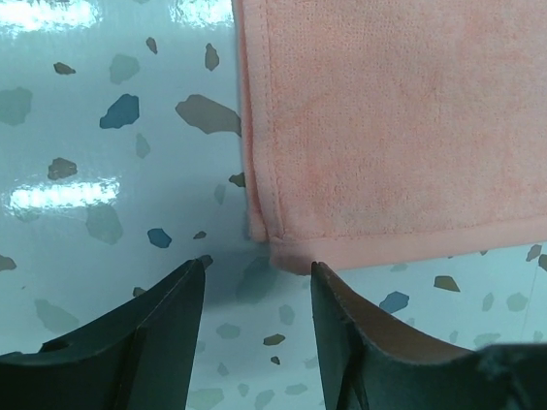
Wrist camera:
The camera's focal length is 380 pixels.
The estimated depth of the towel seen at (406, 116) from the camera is 0.156 m.
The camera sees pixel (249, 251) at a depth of 0.160 m.
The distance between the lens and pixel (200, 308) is 0.138 m.
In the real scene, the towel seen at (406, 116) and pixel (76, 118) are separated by 0.126 m, point to point.
